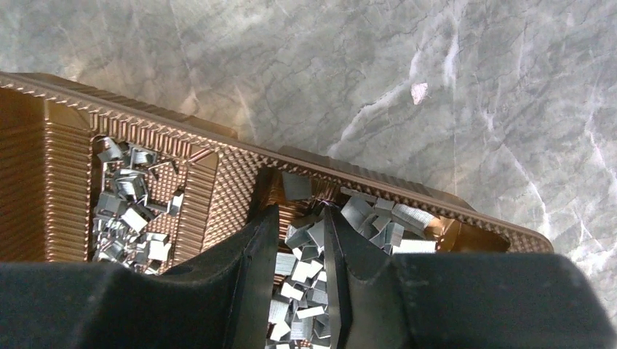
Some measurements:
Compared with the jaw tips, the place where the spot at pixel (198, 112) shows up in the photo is higher.
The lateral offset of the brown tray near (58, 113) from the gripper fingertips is 4.4 inches to the left.
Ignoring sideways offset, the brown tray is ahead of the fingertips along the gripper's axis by 1.2 inches.
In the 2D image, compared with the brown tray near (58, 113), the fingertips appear lower.
